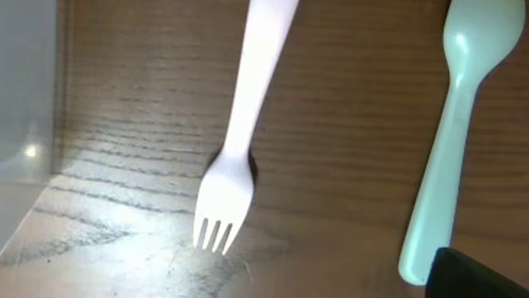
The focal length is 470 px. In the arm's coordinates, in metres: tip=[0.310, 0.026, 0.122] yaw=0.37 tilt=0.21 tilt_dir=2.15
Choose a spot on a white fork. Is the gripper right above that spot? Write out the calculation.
White fork: pixel (227, 185)
Going straight down, the gripper lands at: (210, 122)
Gap right in the image ≈ 0.009 m
Gap up in the image ≈ -0.029 m
Image right, in the arm's axes = (cos(yaw), sin(yaw)) = (cos(0.37), sin(0.37)) = (0.932, 0.362)
Image up, in the arm's axes = (-sin(yaw), cos(yaw)) = (-0.362, 0.932)
Move = gap right × image right + gap up × image up = 0.009 × (0.932, 0.362) + (-0.029) × (-0.362, 0.932) = (0.019, -0.024) m
Target = tip + move = (0.310, 0.026) + (0.019, -0.024) = (0.329, 0.002) m
Distance to move = √(0.019² + (-0.024)²) = 0.031 m
Lined up (within 0.02 m)? 0.031 ≥ 0.02, so no
